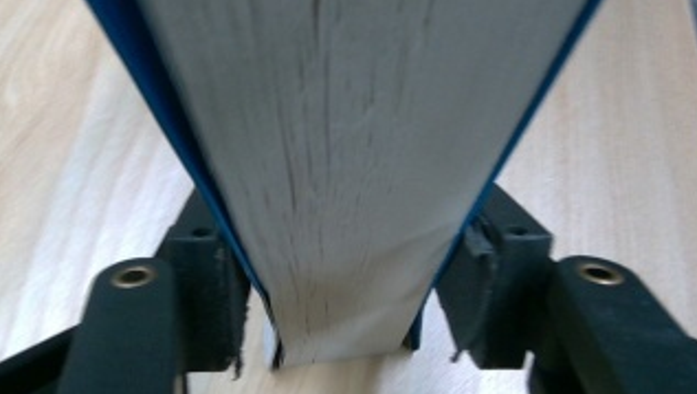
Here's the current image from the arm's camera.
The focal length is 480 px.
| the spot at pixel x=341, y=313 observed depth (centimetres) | 10.0 |
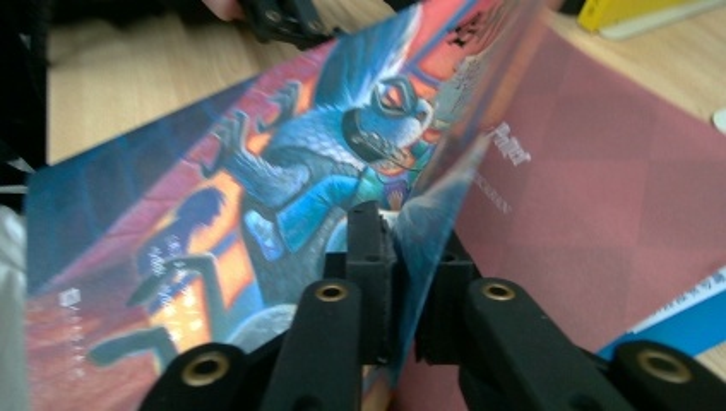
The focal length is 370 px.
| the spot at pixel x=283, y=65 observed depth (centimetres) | 18.1 |
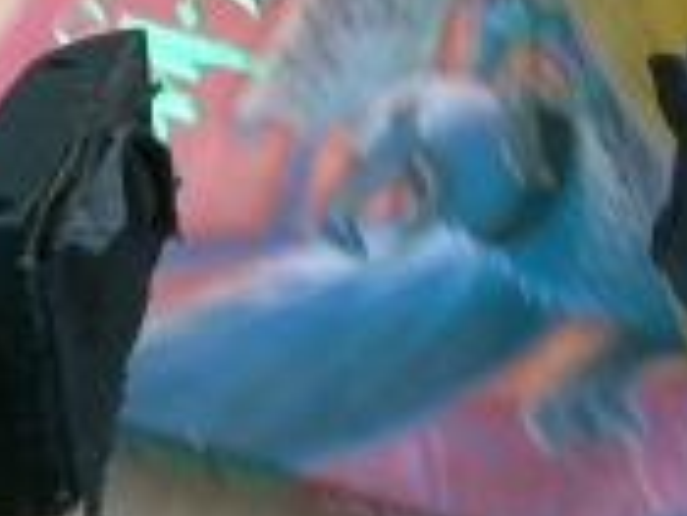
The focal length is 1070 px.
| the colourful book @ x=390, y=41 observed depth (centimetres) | 20.2 |
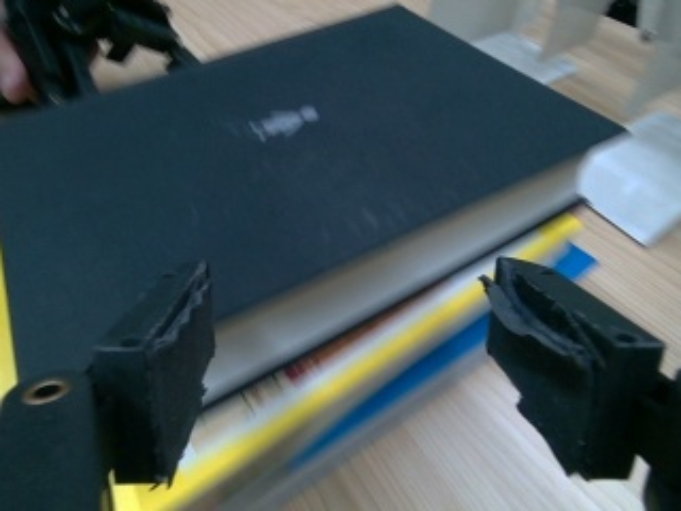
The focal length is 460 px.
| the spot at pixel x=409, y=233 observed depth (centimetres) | 15.2 |
